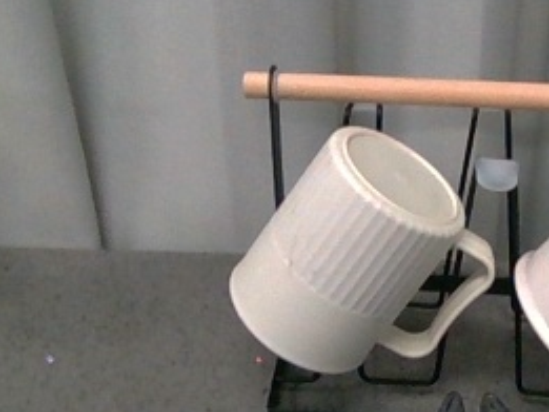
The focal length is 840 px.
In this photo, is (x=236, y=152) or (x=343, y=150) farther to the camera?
(x=236, y=152)

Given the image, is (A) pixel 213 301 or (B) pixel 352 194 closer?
(B) pixel 352 194

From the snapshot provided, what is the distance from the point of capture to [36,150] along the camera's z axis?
1.905 ft

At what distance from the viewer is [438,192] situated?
40.0 centimetres

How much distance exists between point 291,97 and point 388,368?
6.66 inches

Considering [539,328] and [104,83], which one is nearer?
[539,328]

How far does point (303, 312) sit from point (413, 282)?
0.172 feet

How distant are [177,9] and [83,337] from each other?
210 mm

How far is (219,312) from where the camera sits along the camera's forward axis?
0.55 m

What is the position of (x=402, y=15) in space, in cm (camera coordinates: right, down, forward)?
(8.0, -11.7, 51.4)

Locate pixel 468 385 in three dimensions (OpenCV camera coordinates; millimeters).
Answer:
(111, 103, 469)

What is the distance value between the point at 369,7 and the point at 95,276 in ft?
0.85

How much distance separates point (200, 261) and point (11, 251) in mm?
138

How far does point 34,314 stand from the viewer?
0.56m

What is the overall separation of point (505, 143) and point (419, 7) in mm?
113

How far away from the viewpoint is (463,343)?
0.50 m

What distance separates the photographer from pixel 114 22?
1.765ft

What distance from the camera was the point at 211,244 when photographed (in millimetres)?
610

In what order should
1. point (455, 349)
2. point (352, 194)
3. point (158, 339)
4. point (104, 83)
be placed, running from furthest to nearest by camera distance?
point (104, 83), point (158, 339), point (455, 349), point (352, 194)

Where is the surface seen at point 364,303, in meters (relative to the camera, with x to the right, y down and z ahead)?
(0.042, 0.045, 0.381)

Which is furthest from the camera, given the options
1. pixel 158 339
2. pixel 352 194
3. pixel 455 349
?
pixel 158 339

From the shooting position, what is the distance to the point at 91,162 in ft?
1.97

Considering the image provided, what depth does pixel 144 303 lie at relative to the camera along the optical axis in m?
0.56
